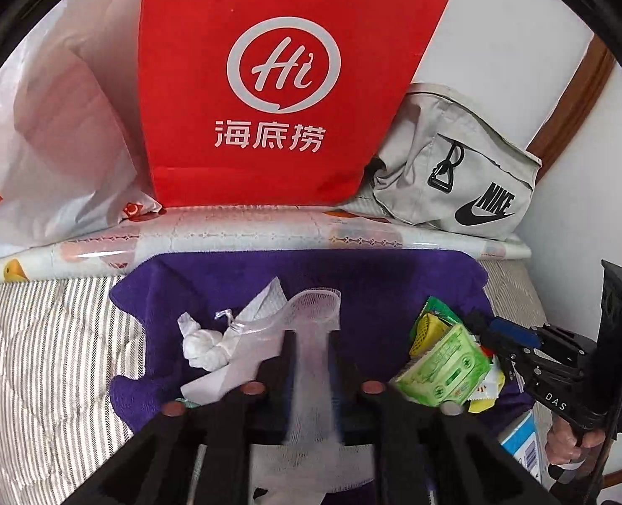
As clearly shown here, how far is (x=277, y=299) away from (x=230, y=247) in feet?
0.180

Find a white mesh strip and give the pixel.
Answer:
(315, 317)

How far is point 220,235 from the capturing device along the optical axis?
7.83 inches

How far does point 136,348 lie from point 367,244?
0.223 metres

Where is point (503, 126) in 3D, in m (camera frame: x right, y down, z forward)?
(0.391, -0.270, 0.370)

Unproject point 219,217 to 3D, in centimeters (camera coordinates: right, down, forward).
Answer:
(-8.2, -3.2, 22.0)

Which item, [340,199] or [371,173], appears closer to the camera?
[340,199]

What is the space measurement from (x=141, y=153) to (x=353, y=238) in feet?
0.756

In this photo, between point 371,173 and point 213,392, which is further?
point 371,173

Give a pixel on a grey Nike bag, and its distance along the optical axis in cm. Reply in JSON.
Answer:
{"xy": [462, 174], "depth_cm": 26.7}

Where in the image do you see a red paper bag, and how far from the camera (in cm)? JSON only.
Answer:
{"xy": [273, 86], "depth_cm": 16.8}

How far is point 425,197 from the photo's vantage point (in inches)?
11.12

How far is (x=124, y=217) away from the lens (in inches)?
7.98

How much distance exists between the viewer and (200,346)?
0.154 m

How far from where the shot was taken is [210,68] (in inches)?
5.61

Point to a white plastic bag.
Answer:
(55, 149)

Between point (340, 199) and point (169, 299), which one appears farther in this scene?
point (340, 199)

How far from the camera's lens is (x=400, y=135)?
27.0 centimetres

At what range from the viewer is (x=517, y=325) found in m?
0.176

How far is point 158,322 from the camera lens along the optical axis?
147 millimetres

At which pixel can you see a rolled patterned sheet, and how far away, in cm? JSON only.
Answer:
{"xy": [273, 232], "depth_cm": 21.5}

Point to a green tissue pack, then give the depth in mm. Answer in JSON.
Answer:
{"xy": [445, 367], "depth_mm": 159}

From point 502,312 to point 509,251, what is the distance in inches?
4.89
